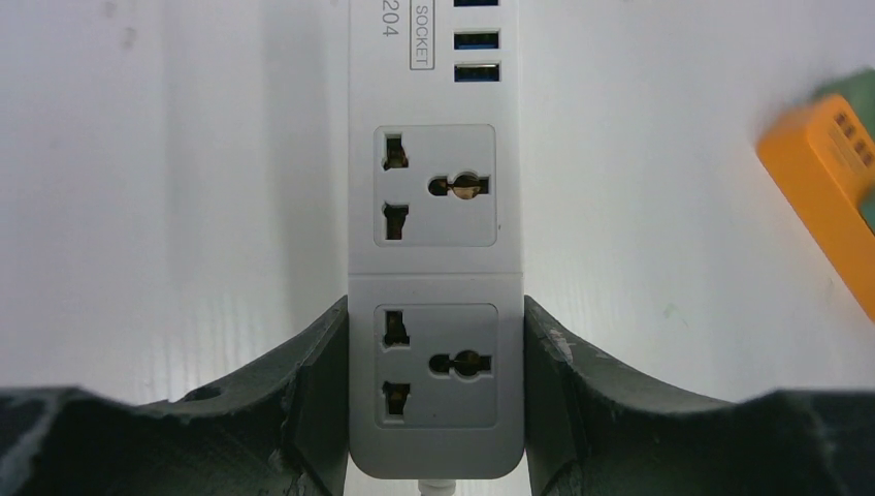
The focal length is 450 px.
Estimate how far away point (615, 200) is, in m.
0.249
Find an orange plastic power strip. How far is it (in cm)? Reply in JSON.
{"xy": [815, 150], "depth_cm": 26.2}
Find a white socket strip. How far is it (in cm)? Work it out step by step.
Position in the image: (435, 243)
Edge pixels: (349, 239), (520, 239)
Size in pixels = 520 - 349 = 171 px
Real size ≈ 4.6 cm
Distance from the camera = focal length × real size / size in pixels = 450 × 4.6 / 171 = 12.1 cm
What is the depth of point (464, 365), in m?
0.120
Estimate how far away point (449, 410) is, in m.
0.118
